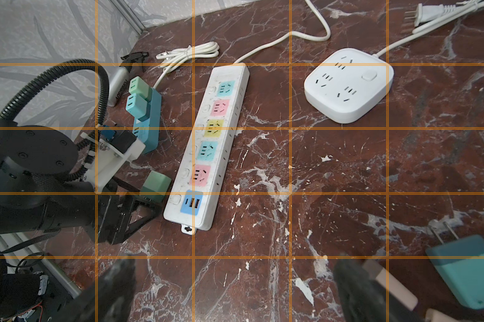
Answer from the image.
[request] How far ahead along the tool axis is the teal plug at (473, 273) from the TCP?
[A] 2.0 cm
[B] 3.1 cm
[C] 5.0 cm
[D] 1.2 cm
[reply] [C] 5.0 cm
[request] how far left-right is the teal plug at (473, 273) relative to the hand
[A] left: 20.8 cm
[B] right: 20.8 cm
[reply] [B] right: 20.8 cm
